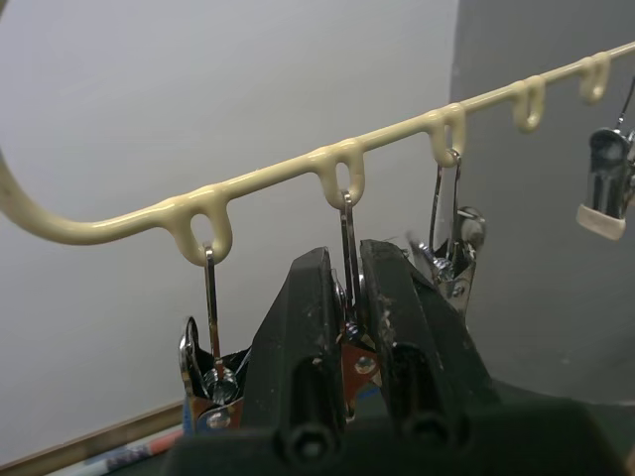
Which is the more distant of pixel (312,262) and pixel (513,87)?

Pixel (513,87) is deeper.

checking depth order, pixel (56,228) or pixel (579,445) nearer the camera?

Pixel (579,445) is nearer.

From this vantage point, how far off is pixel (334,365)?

Pixel (334,365) sits about 6.7 cm away.

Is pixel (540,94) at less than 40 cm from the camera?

Yes.

